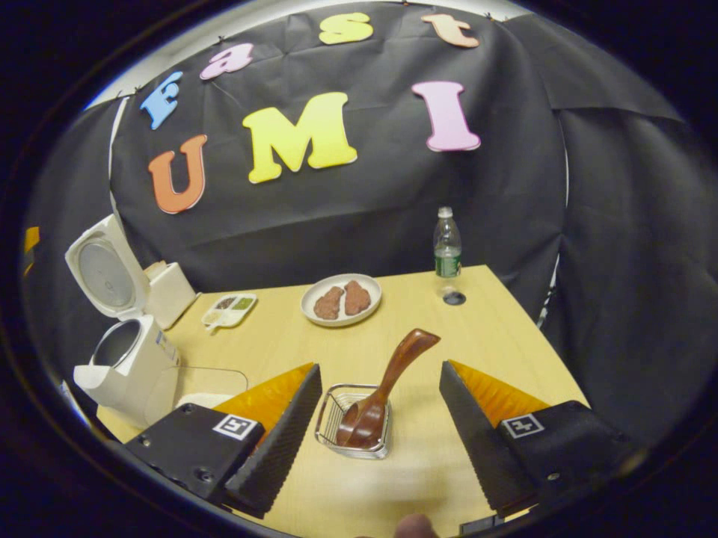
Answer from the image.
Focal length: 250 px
Along the camera's viewing axis, pixel 480,391 is 9.4 cm out.
Seen from the camera, the divided dish near 229,310 lies at a depth of 62.9 cm.
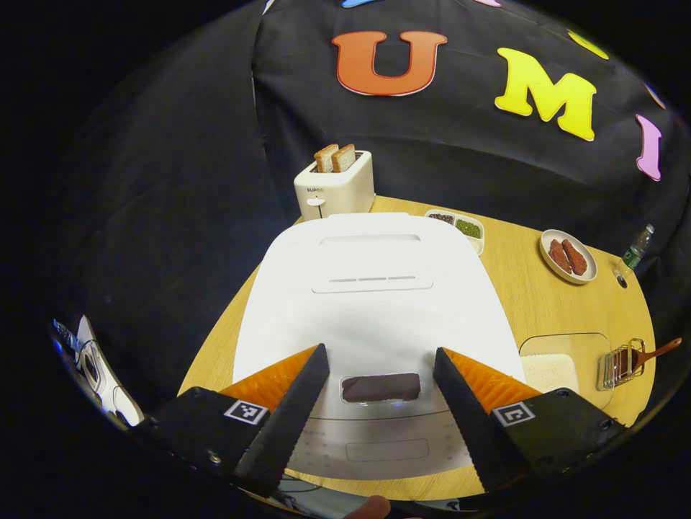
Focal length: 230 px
Along the camera's viewing axis, the toaster near 333,189 is 38.2 cm out.
Seen from the camera, the white rice cooker near 373,303 lies at a depth of 18.6 cm.
